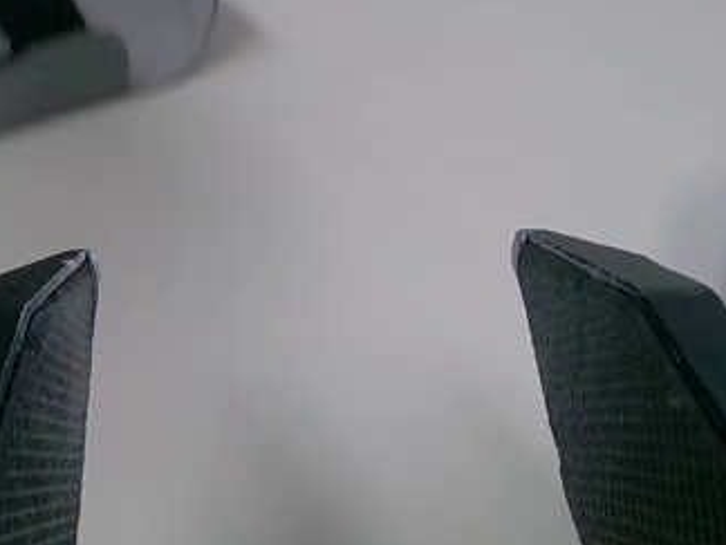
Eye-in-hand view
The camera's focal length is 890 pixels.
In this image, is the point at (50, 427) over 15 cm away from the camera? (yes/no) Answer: No.
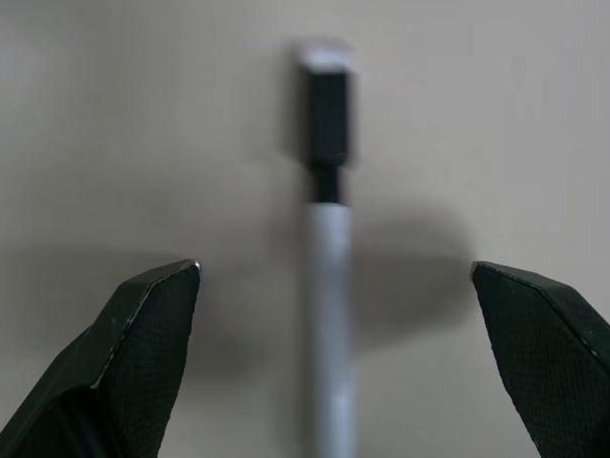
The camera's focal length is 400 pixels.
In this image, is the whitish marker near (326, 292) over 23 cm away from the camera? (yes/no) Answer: No.
